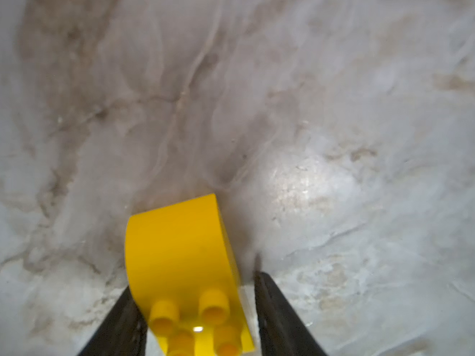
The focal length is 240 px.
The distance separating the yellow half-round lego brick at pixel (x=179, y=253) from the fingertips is 1.2 inches.
